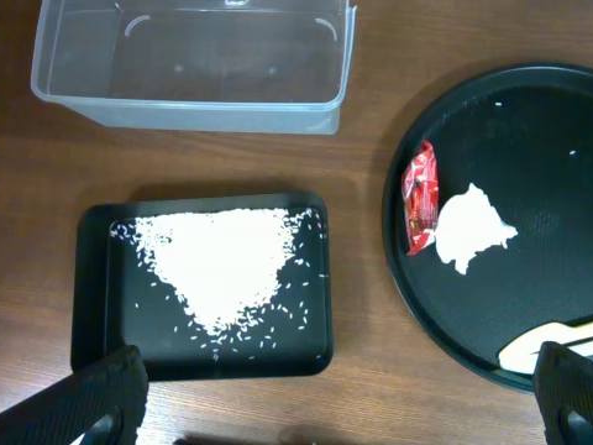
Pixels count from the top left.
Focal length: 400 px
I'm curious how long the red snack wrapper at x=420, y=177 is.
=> I'd guess 4.0 inches.
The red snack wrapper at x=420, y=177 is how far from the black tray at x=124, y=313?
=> Roughly 14.1 inches.
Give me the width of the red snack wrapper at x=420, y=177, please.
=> Around 1.5 inches across.
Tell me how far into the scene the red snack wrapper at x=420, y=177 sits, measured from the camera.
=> I'd estimate 16.6 inches.
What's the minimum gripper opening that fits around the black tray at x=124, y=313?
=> Best guess: 10.5 inches.
